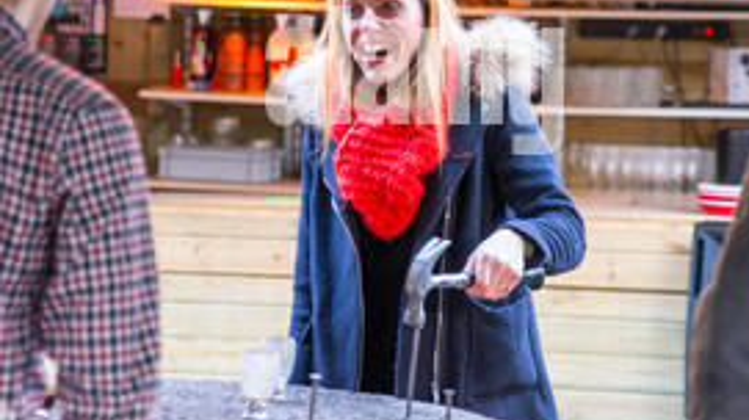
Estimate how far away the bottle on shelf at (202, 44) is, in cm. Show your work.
Opposite edges: (200, 8), (200, 89)
Actual size ≈ 36.3 cm
Size in pixels = 89 - 8 = 81 px
Focal length ≈ 1490 px
Distance from the camera = focal length * actual size / size in pixels = 1490 * 36.3 / 81 = 667.7 cm
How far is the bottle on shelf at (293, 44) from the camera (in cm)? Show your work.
Opposite edges: (292, 16), (293, 64)
Actual size ≈ 21.6 cm
Size in pixels = sqrt((293 - 292)^2 + (64 - 16)^2) = 48 px
Distance from the camera = focal length * actual size / size in pixels = 1490 * 21.6 / 48 = 670.5 cm
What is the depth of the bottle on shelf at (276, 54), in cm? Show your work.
Opposite edges: (276, 15), (276, 77)
Actual size ≈ 27.9 cm
Size in pixels = 77 - 15 = 62 px
Distance from the camera = focal length * actual size / size in pixels = 1490 * 27.9 / 62 = 670.5 cm
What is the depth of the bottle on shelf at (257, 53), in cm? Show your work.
Opposite edges: (256, 21), (256, 94)
Actual size ≈ 33.0 cm
Size in pixels = 94 - 21 = 73 px
Distance from the camera = focal length * actual size / size in pixels = 1490 * 33.0 / 73 = 673.6 cm
